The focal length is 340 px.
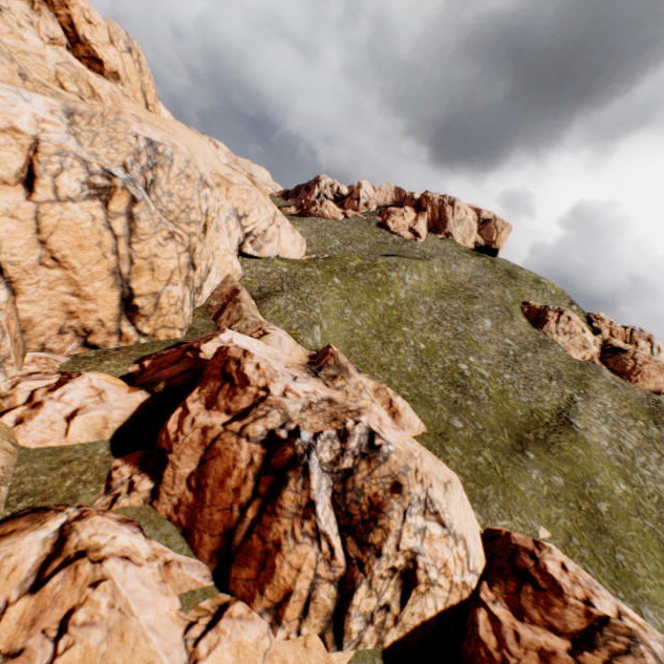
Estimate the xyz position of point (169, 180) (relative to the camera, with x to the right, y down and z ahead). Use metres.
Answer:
(-11.96, -11.14, 24.62)

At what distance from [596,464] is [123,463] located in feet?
125

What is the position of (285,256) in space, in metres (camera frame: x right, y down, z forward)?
(-6.84, -11.25, 49.60)

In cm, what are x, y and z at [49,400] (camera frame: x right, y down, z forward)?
(-1491, 358, 1778)

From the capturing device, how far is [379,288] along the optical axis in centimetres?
5051

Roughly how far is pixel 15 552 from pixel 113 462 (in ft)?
18.6

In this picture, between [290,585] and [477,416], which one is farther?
[477,416]

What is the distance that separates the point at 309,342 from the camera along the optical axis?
3392 centimetres

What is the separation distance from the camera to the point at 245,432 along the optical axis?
52.6 feet

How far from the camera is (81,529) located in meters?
12.7

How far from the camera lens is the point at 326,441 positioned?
1587 cm

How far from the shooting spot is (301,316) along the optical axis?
35994mm

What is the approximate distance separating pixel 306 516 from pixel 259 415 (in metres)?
5.17

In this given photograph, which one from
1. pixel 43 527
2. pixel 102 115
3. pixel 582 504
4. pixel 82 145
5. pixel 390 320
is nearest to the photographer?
pixel 43 527

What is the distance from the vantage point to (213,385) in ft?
62.2

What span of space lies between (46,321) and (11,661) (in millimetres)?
16954

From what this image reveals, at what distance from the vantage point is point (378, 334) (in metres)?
42.9

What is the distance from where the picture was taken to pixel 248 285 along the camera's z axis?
3870 cm

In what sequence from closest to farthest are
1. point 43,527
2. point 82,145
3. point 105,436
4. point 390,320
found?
point 43,527
point 105,436
point 82,145
point 390,320

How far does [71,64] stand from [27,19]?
6.91 metres

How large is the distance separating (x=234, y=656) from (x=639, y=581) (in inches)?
993

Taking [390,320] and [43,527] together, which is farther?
[390,320]

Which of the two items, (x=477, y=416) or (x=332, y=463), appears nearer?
(x=332, y=463)
